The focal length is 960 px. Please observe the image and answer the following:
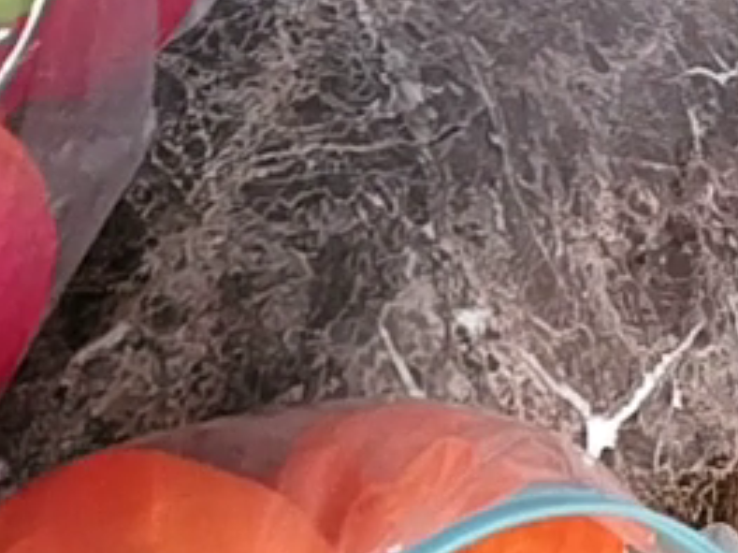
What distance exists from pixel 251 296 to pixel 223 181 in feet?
0.11

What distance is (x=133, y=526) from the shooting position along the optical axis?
12.4 centimetres

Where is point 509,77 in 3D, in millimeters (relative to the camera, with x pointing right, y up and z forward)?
(55, 76, 366)

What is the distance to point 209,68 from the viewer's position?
0.27 meters

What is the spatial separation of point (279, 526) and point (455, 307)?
0.585 ft

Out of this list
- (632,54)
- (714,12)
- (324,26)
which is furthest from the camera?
(714,12)

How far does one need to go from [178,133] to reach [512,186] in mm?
133

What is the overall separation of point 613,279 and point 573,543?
20.2 cm

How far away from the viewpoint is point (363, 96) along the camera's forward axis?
0.31m

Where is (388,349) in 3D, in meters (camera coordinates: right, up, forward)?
(0.006, -0.021, 0.275)

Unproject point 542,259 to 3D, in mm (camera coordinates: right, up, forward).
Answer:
(61, 6, 337)

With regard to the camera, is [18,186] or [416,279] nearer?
[18,186]

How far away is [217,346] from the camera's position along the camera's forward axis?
0.24 m

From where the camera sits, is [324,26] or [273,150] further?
[324,26]

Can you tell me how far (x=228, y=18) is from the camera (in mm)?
281

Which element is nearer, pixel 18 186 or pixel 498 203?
pixel 18 186

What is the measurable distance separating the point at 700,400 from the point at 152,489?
0.29m

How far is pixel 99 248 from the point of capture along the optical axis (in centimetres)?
22.6

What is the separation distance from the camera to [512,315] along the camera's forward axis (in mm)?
315

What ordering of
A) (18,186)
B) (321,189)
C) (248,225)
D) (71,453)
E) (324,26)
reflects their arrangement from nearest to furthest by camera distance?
(18,186) → (71,453) → (248,225) → (321,189) → (324,26)

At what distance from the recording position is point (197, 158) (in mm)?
255

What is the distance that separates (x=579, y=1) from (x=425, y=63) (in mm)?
134

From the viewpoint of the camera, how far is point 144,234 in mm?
235
